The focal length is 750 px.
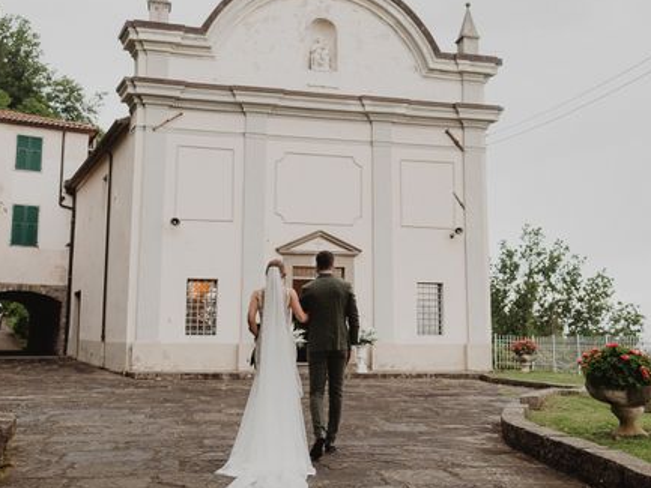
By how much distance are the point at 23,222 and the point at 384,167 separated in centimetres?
1421

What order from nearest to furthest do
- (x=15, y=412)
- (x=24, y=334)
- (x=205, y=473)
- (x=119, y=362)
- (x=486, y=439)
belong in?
(x=205, y=473), (x=486, y=439), (x=15, y=412), (x=119, y=362), (x=24, y=334)

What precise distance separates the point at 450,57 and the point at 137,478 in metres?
17.1

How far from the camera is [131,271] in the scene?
17865 mm

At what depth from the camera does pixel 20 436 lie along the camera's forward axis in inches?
294

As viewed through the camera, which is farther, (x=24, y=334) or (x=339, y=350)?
(x=24, y=334)

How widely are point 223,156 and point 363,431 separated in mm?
11895

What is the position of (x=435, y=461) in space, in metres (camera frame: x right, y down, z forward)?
(0.92, 1.83, 6.24)

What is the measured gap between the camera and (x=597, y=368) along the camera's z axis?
699 centimetres

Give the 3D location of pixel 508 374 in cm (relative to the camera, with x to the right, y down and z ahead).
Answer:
(455, 324, 1836)

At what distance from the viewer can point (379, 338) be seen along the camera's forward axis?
1881 cm

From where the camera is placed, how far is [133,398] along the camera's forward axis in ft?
38.2

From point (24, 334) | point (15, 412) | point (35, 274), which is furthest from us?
point (24, 334)

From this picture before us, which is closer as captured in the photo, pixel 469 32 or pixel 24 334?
pixel 469 32

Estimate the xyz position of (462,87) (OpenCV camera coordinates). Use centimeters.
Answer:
(377, -431, 2054)

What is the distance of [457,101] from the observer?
20.4m

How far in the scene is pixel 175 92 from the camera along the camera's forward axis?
18.4 metres

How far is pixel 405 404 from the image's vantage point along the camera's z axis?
36.6ft

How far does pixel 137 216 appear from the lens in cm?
1807

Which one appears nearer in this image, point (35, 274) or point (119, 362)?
point (119, 362)

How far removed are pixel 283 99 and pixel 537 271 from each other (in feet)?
44.9

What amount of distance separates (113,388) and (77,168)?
16040 mm

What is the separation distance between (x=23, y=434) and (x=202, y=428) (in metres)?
1.80
